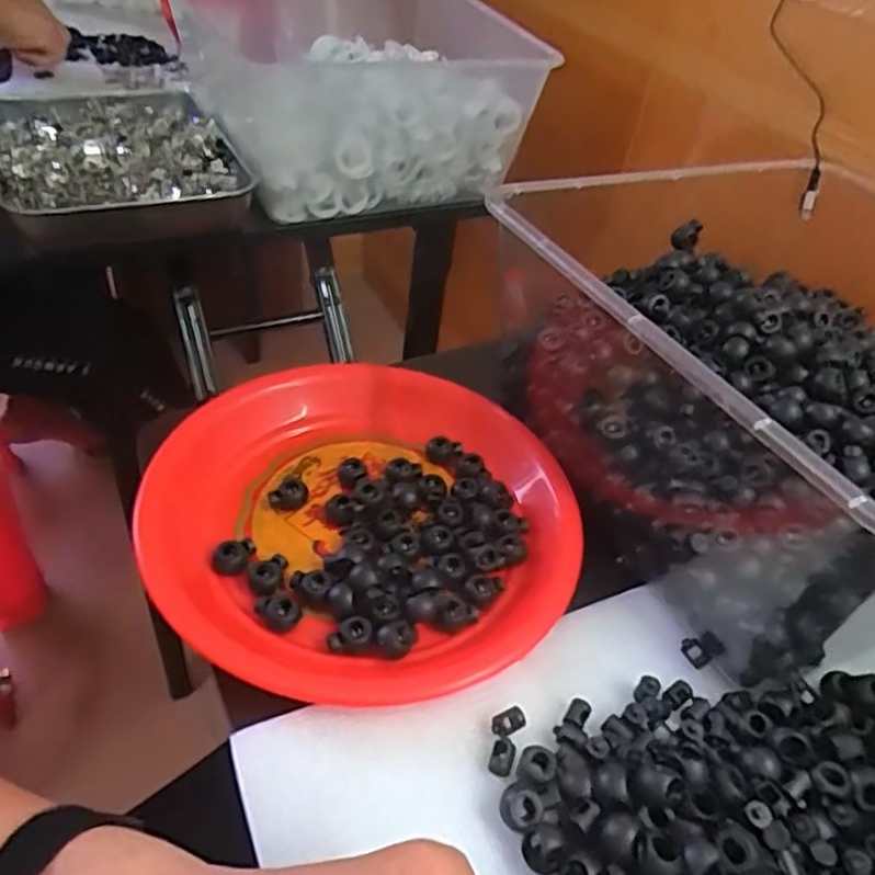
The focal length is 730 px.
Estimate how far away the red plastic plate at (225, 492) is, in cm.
40.2
